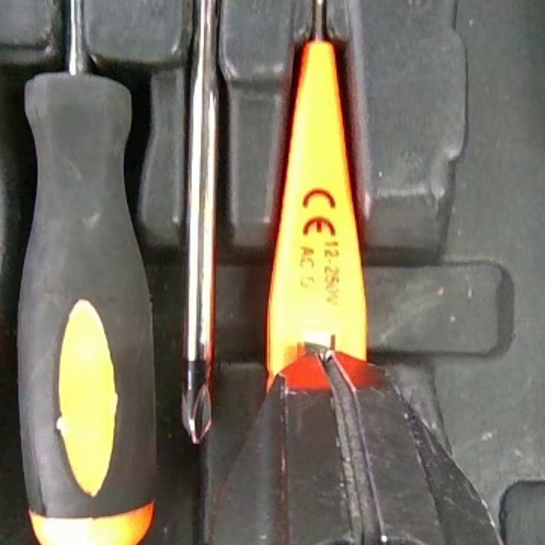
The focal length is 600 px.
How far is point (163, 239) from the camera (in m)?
0.11
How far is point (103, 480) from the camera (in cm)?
9.7
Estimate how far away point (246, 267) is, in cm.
11.2
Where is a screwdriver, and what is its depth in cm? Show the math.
Position in the image: (86, 372)
Edges: (23, 273), (144, 270)
Size in pixels = √((144 - 23)² + (273 - 270)²) = 121 px
Actual size ≈ 2.0 cm
Depth = focal length × actual size / size in pixels = 600 × 2.0 / 121 = 9.9 cm
